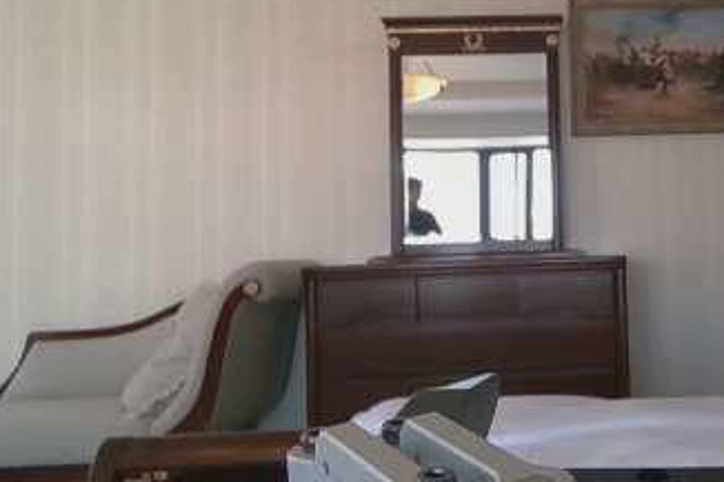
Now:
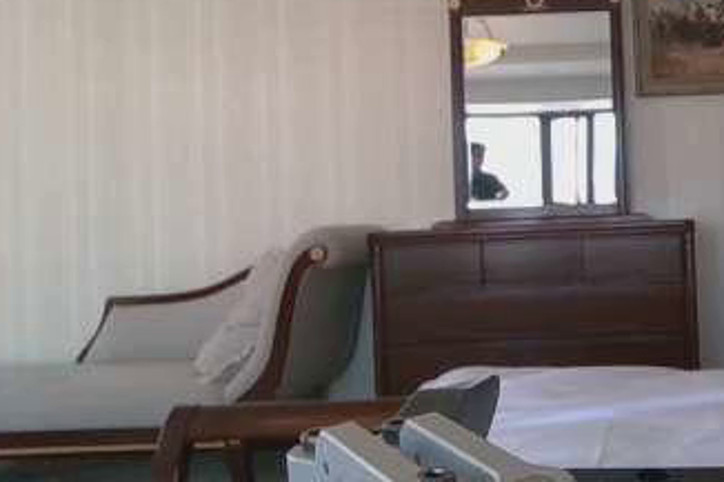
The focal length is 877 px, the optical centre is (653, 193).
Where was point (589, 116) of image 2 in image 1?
[527, 152]
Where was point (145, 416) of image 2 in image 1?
[67, 452]
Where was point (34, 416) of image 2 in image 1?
out of view
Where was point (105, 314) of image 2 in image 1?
[26, 349]
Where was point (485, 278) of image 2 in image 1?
[419, 313]
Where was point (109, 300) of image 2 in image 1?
[31, 336]
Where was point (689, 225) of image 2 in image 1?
[621, 261]
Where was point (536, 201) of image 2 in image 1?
[473, 236]
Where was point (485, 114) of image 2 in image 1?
[423, 149]
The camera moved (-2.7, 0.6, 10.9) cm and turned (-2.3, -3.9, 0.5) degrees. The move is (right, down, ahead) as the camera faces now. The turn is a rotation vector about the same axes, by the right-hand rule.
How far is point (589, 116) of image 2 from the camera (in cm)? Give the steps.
In image 1: (527, 152)
Lens distortion: small
Without the rotation = (527, 152) rotated by (2.3, 3.9, -0.5) degrees = (587, 118)
Parallax in x = 587 - 589 = -2 px, too small to triangulate
Depth by eye ≈ 352.9 cm
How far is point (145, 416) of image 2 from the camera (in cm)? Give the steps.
In image 1: (67, 452)
Lens distortion: too large to triangulate
Depth by eye ≈ 282.3 cm
